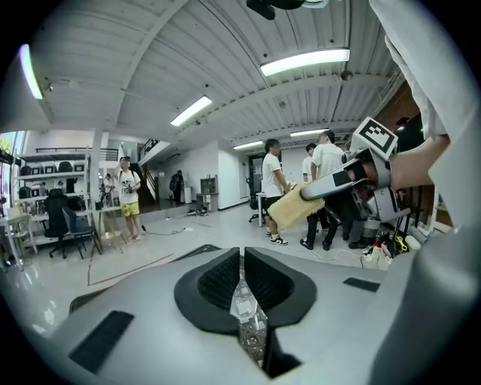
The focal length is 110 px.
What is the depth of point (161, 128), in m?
2.81
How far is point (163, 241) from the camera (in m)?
1.76
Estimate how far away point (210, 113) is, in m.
2.56
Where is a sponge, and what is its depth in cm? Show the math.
Pixel: (291, 209)
Endpoints: (286, 194), (305, 218)
Apparent size = √((305 − 286)² + (218 − 194)²) = 31 px
Actual size ≈ 5.1 cm
Distance = focal length × actual size ÷ apparent size = 110 × 5.1 ÷ 31 = 18.1 cm
